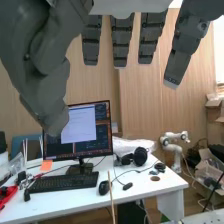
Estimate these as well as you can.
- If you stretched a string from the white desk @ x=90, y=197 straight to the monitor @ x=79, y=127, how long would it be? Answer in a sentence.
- I'd say 43.1 cm.
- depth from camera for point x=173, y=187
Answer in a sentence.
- It's 74.1 cm away.
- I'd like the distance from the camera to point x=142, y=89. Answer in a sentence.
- That's 260.8 cm.
